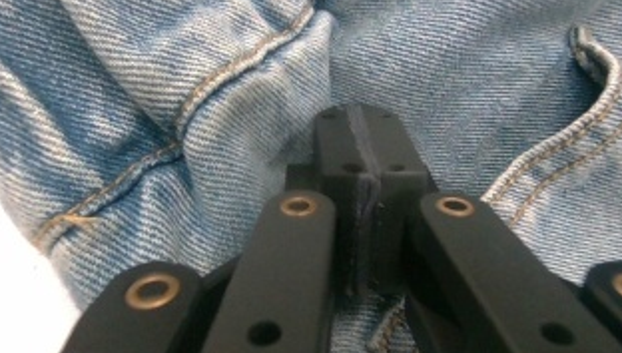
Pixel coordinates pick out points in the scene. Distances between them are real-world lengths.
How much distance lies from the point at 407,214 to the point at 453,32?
0.04 metres

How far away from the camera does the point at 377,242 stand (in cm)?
8.4

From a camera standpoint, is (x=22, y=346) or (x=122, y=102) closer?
(x=122, y=102)

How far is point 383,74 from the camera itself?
3.83 inches

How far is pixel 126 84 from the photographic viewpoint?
0.239 feet

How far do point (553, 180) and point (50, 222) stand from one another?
0.10 metres

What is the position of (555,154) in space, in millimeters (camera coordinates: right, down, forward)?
(56, -5, 97)

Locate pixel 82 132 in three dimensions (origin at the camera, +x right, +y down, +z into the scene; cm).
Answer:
(-3.7, -0.7, 7.2)

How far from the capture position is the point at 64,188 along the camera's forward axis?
0.230 ft

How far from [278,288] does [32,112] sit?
48mm

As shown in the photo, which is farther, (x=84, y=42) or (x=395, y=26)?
(x=395, y=26)

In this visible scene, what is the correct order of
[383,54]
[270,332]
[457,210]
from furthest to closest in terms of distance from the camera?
[383,54], [457,210], [270,332]

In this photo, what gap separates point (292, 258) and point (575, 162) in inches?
2.83

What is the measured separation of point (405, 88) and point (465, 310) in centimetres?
5.4

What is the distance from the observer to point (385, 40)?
9.9 centimetres

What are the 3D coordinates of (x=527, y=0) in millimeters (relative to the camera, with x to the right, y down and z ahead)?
(49, -39, 96)

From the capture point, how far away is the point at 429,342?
7.5 centimetres

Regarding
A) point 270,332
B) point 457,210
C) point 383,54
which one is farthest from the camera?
point 383,54

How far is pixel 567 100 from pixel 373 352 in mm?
73

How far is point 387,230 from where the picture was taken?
8.3cm

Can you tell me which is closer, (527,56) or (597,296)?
(597,296)

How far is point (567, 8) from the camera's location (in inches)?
3.91

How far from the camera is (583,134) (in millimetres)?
95
